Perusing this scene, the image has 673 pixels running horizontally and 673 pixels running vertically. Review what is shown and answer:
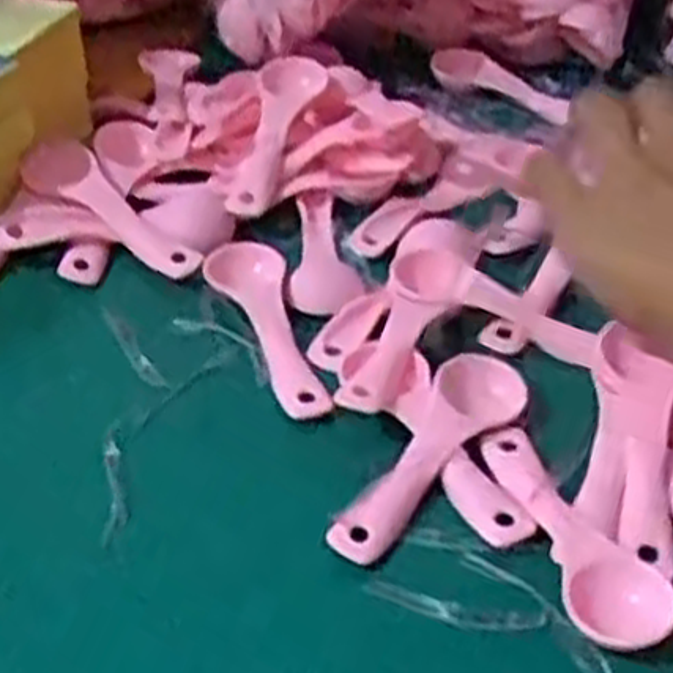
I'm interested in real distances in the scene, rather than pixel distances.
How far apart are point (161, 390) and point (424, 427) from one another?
0.115 metres

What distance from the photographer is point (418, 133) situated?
0.621 metres

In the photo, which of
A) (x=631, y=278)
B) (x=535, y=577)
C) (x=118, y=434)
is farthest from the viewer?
(x=118, y=434)

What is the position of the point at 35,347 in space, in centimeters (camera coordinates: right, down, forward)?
(-13.3, 0.5, 51.2)

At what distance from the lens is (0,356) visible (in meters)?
0.506

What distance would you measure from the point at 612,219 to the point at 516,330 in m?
0.151

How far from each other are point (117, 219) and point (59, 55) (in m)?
0.093

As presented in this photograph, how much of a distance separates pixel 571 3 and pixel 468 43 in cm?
6.3

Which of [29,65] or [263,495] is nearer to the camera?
[263,495]

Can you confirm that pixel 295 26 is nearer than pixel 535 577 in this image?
No

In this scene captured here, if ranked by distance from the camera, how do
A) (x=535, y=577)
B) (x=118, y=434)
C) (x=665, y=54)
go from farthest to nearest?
(x=665, y=54), (x=118, y=434), (x=535, y=577)

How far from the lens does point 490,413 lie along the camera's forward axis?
0.460m

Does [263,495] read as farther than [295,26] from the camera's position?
No

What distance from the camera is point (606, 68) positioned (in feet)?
2.157

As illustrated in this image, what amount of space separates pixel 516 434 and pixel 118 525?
156 mm

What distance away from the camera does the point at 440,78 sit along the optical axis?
699 mm

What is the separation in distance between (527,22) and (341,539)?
0.363 m

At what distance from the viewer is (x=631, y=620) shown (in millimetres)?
379

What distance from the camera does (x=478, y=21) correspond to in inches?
26.49

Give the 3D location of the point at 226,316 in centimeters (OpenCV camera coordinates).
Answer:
(-4.9, -0.9, 51.9)

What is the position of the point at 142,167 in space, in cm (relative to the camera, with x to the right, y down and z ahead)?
(-9.9, -8.6, 60.1)

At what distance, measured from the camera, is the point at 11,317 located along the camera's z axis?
20.72 inches

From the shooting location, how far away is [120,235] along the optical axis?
0.560 m
